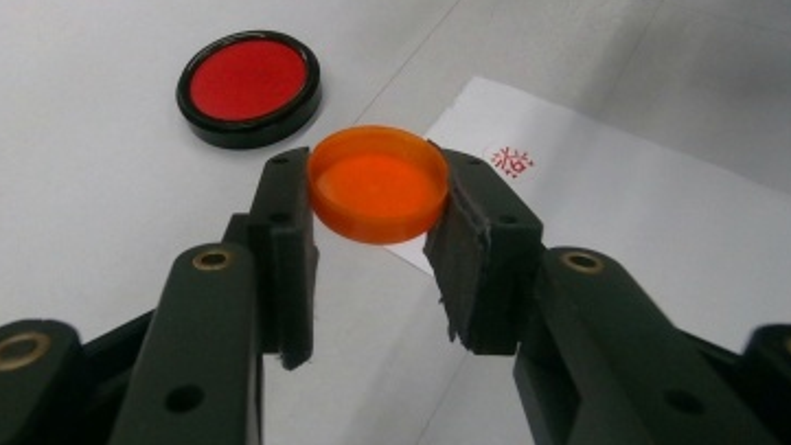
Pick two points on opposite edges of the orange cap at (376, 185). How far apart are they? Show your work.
Physical size ~ 2.5 cm
Opposite edges: (310, 185), (448, 185)
Apparent size = 448 - 310 = 138 px
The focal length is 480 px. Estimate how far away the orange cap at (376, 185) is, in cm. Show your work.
Depth = focal length * physical size / apparent size = 480 * 2.5 / 138 = 8.7 cm
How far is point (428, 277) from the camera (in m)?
0.177
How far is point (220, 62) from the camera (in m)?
0.233
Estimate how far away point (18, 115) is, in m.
0.244
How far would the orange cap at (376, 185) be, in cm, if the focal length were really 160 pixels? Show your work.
Depth = focal length * physical size / apparent size = 160 * 2.5 / 138 = 2.9 cm
